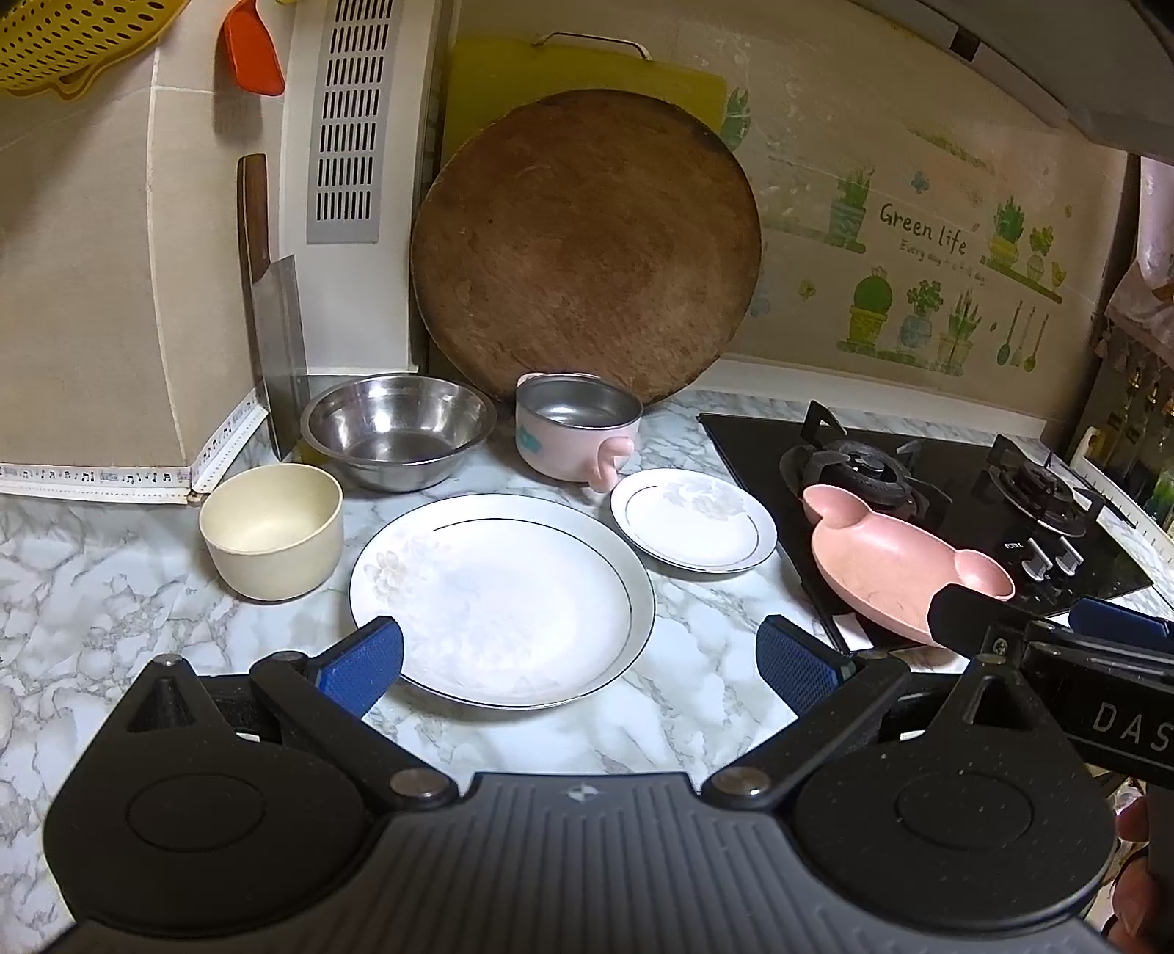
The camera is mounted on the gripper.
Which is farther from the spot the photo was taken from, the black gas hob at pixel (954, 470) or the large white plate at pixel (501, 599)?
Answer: the black gas hob
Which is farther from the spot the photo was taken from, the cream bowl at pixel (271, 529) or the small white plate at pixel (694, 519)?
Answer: the small white plate
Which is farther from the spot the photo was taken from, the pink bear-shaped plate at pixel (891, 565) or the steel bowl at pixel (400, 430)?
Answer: the steel bowl
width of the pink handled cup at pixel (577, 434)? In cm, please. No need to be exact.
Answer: roughly 12 centimetres
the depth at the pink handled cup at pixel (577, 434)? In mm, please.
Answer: roughly 488 millimetres
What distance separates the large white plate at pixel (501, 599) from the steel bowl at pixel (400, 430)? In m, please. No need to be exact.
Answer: roughly 0.25 metres
